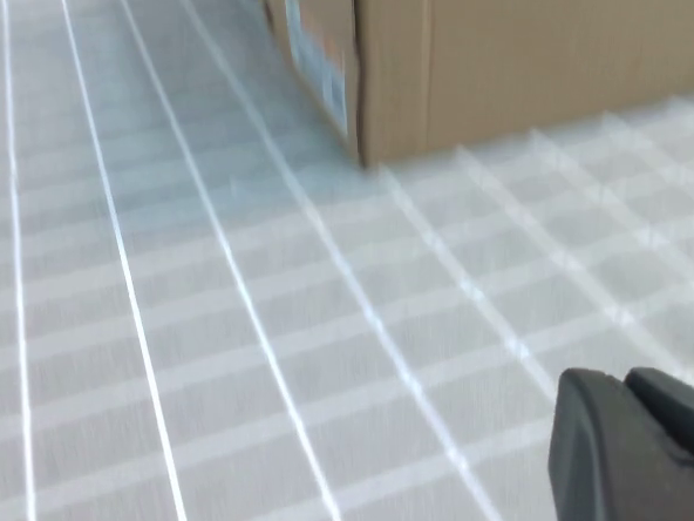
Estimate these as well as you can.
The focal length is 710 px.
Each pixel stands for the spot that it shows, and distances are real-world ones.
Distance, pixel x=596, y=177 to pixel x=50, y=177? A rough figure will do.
about 30 centimetres
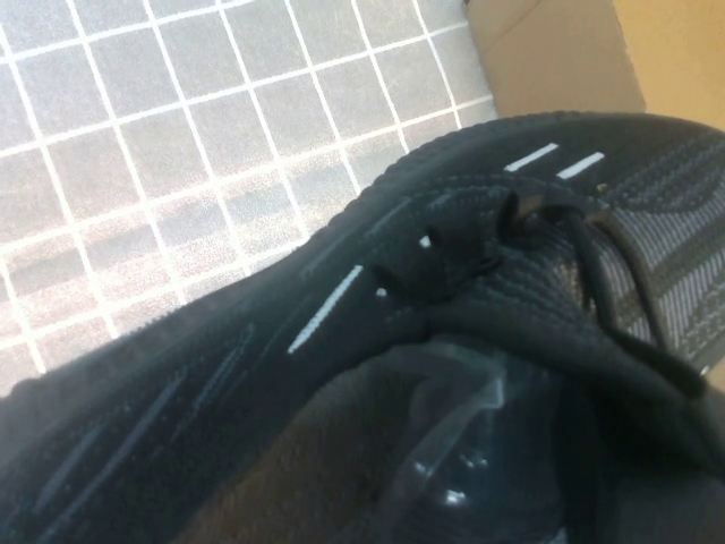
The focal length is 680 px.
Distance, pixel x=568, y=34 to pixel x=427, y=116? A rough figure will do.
about 10 centimetres
